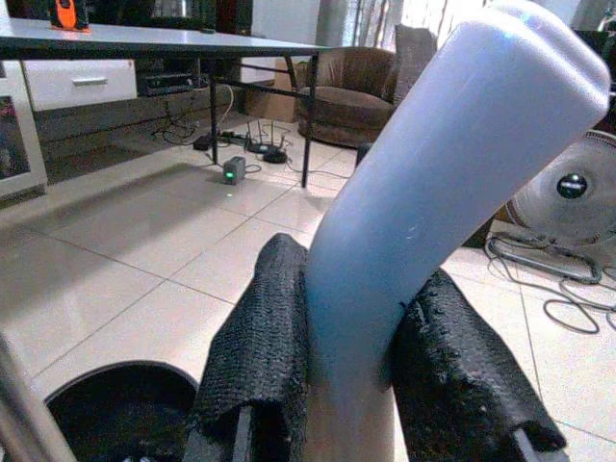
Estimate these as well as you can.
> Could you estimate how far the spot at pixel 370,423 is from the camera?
0.082 m
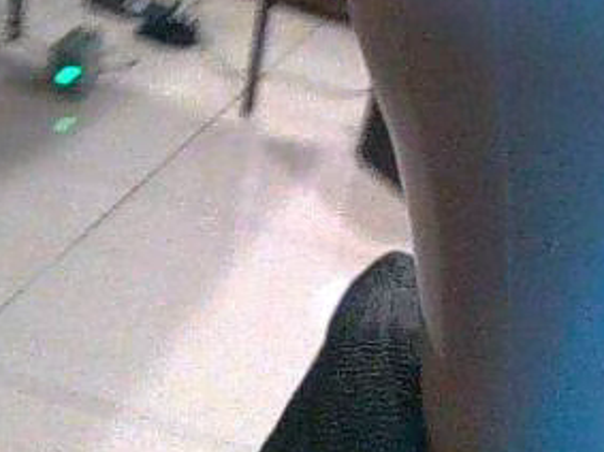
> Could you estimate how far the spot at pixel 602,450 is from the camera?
0.057 m
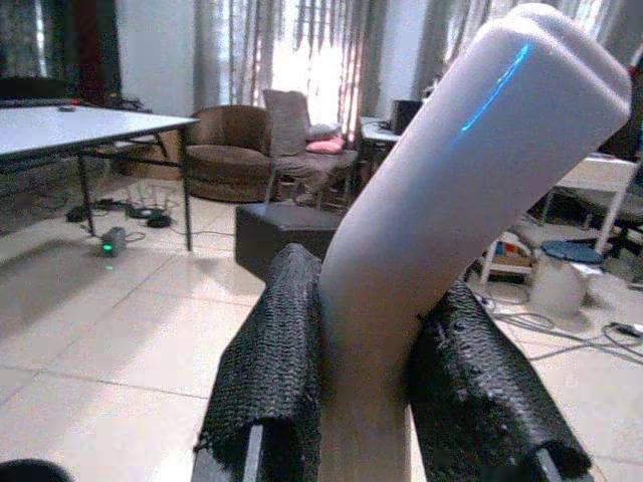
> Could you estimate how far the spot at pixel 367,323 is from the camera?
0.070 m
